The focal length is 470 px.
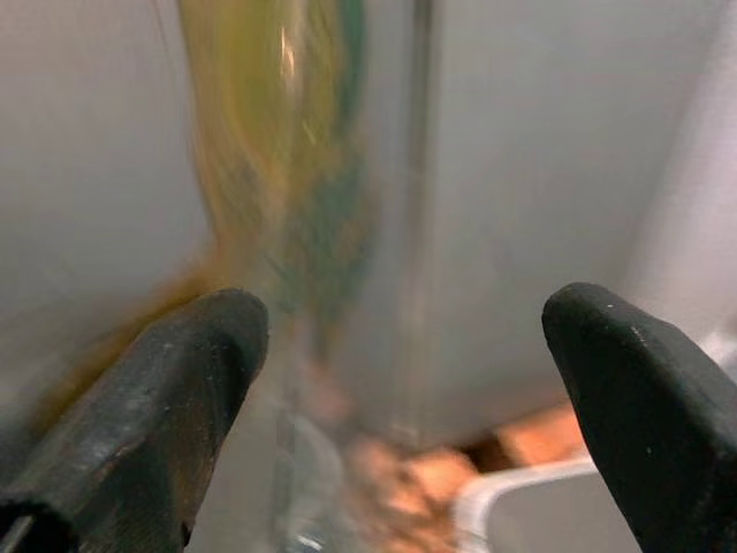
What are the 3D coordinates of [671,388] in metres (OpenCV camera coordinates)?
(0.042, 0.016, 0.064)

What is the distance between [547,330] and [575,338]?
1.2cm

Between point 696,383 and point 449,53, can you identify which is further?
point 449,53

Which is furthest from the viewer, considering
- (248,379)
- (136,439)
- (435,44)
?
(435,44)

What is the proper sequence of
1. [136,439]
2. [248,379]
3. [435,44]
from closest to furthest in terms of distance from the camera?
1. [136,439]
2. [248,379]
3. [435,44]

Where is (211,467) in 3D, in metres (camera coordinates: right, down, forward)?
(-0.026, 0.033, 0.078)

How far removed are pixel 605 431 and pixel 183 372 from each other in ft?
0.229

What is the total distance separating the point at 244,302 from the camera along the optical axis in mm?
89

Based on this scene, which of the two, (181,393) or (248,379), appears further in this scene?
(248,379)

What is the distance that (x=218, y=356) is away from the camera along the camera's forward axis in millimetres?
79

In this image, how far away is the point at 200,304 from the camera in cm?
8.0

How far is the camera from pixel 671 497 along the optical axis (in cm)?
6.5

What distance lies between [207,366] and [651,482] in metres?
0.070

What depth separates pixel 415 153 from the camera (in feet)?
1.486

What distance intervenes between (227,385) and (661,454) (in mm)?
69

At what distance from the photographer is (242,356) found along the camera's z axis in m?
0.088

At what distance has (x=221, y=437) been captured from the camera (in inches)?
3.25

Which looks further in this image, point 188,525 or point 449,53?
point 449,53

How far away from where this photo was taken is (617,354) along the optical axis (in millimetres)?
77

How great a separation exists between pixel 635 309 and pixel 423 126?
387 millimetres

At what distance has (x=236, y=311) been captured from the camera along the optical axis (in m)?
0.086

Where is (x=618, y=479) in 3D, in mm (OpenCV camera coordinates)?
(41, 34, 77)
